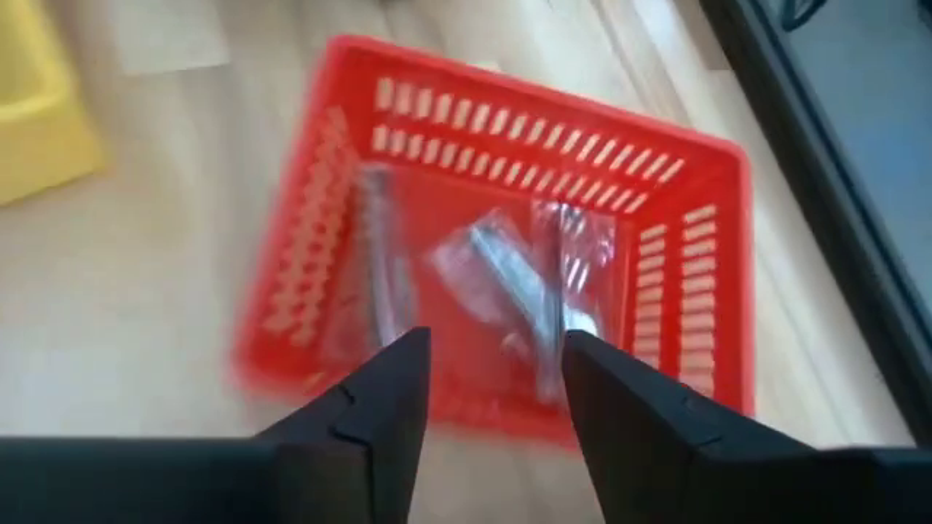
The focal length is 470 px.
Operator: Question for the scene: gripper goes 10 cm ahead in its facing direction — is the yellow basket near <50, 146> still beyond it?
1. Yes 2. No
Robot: 2. No
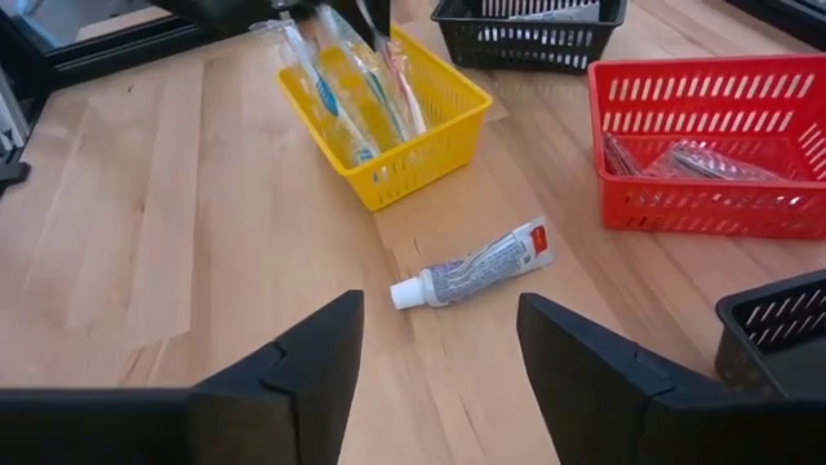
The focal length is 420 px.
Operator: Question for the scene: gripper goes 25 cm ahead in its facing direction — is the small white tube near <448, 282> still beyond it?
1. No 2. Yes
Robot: 1. No
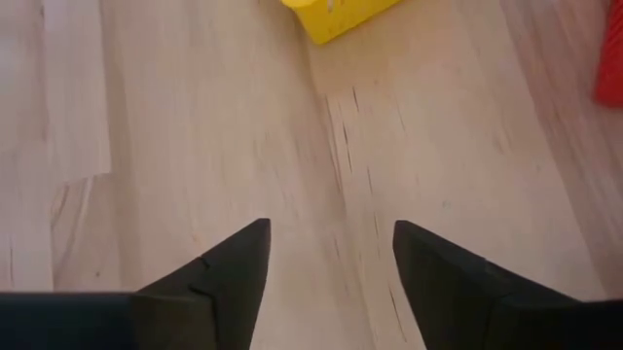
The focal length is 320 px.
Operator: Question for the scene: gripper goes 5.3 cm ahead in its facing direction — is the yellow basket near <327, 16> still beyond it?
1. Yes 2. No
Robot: 1. Yes
